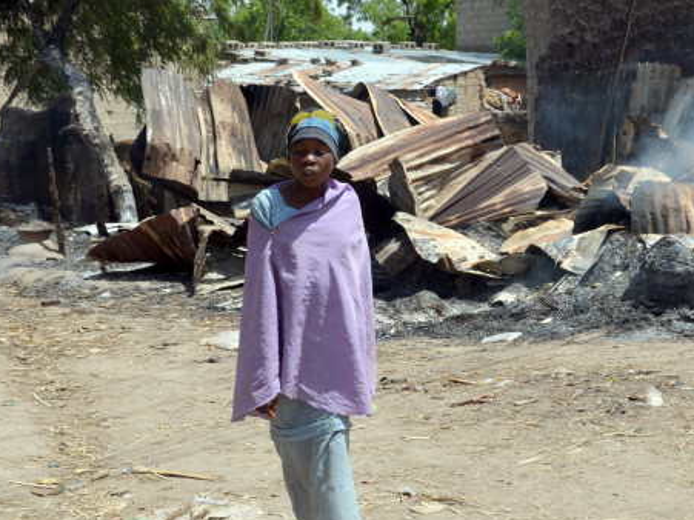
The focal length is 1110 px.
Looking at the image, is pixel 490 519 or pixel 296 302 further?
pixel 490 519

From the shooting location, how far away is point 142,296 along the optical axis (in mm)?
9242

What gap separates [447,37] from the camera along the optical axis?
48.8m

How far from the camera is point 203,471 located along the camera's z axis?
4.61 metres

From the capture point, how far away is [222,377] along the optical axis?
6.39m

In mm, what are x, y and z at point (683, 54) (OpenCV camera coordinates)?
(3327, -2027, 10716)

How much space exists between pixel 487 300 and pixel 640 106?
149 inches

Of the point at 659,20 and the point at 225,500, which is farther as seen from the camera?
the point at 659,20

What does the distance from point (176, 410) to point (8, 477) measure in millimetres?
1239

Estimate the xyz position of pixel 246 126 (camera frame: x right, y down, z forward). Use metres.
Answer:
(-1.04, -1.38, 11.50)

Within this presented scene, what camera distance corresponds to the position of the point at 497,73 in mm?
29401

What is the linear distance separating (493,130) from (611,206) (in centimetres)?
158

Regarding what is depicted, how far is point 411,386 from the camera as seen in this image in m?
5.95

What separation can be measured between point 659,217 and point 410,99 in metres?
14.7

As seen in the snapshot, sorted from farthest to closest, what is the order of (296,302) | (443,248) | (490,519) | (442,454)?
(443,248)
(442,454)
(490,519)
(296,302)

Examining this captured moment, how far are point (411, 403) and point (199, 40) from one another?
13.0 metres

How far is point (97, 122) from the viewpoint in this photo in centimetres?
1504

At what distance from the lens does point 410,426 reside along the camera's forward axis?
5157mm

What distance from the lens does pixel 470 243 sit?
8263 millimetres

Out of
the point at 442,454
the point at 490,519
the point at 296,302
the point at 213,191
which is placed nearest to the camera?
the point at 296,302

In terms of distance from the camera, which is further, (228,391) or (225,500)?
(228,391)

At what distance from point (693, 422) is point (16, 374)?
4.01 metres

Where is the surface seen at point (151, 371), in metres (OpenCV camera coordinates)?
(-1.16, 0.66, 6.66)
